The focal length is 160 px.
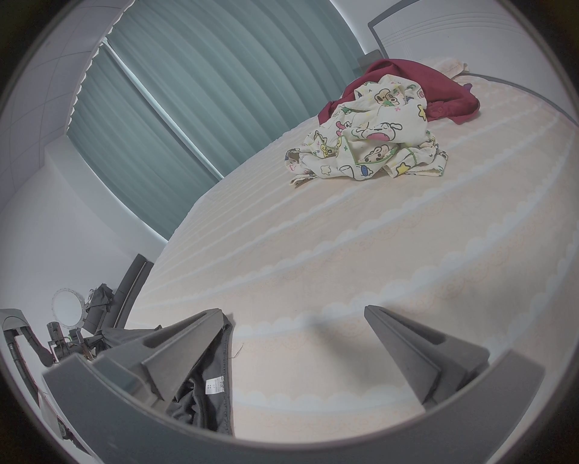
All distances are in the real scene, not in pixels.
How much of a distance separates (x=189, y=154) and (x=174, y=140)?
0.226 meters

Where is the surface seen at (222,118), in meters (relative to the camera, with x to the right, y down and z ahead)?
(-0.602, -1.027, 1.155)

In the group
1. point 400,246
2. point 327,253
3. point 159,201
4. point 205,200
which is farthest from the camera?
point 159,201

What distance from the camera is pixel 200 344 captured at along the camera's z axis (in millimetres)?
63

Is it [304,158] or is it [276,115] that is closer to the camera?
[304,158]

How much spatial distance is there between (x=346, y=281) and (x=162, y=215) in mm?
2496

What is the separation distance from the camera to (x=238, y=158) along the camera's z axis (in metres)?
1.423

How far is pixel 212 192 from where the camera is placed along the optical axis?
1.080 metres

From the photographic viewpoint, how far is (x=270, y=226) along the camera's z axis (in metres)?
0.288

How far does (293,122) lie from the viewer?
4.045ft

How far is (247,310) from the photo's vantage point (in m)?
0.190

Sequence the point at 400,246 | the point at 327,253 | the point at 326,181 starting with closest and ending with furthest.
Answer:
the point at 400,246 → the point at 327,253 → the point at 326,181

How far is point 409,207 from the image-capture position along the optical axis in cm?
14.9

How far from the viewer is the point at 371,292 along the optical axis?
0.407ft

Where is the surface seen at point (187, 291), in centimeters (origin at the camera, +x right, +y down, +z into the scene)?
(-24.4, 14.2, 32.1)

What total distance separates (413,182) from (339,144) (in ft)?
0.406

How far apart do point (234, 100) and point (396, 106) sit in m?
1.468

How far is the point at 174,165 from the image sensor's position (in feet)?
4.571

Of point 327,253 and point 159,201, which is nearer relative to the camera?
point 327,253

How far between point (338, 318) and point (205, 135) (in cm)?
171.8

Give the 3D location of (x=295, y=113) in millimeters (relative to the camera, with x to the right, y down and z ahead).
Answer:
(54, -1045, 1181)

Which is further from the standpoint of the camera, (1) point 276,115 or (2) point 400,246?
(1) point 276,115

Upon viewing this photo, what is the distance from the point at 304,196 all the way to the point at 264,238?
10.6 cm
